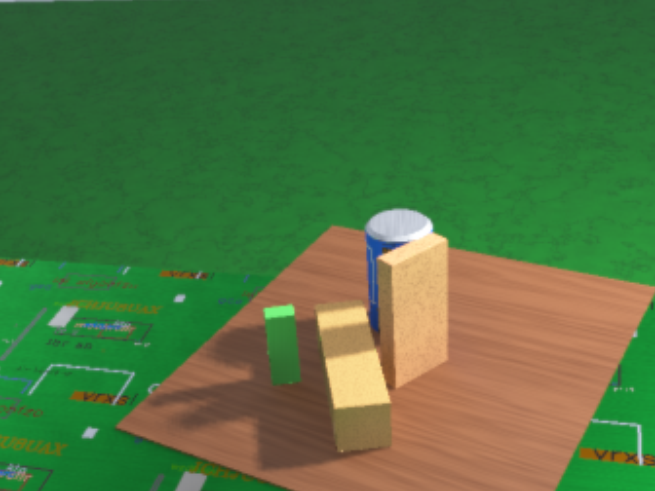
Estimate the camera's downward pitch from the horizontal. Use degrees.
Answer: 29
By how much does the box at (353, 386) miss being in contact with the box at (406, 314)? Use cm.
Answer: 0.7
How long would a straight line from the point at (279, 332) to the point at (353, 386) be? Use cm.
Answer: 10.2
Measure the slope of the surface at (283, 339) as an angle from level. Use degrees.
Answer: 90
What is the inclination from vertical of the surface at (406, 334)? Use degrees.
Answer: 0
